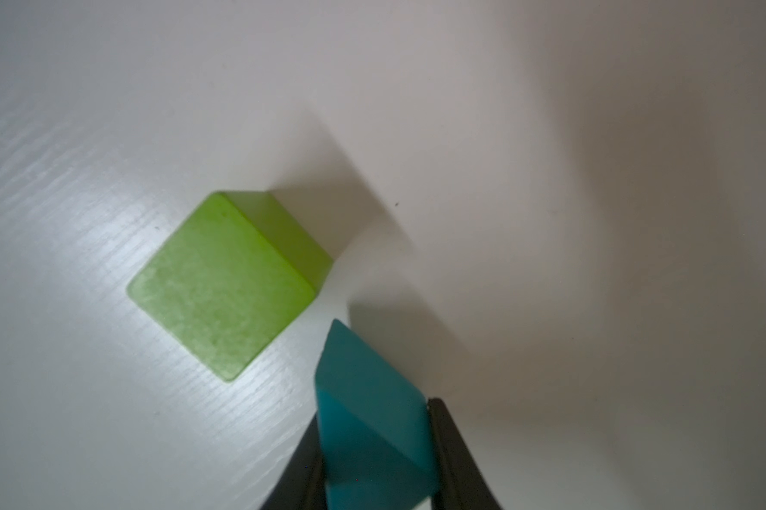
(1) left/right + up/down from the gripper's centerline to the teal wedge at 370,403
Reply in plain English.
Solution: I'd say 0.002 m left and 0.024 m up.
